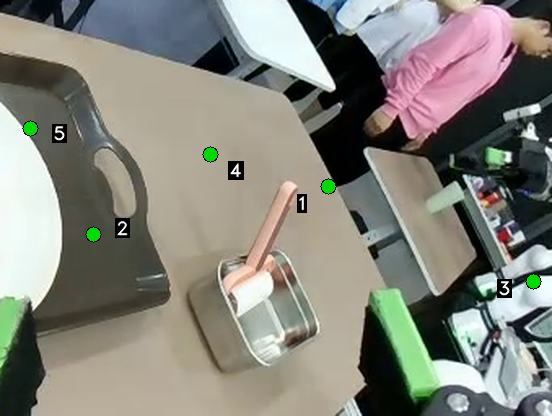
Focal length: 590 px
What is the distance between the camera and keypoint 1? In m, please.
Looks like 1.210 metres.
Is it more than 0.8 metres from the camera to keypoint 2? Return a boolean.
False
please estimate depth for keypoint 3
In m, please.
Roughly 1.957 metres.
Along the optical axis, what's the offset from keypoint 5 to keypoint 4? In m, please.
0.308 metres behind.
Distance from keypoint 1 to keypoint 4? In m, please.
0.405 metres or so.
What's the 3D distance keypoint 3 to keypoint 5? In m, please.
They're about 1.852 metres apart.
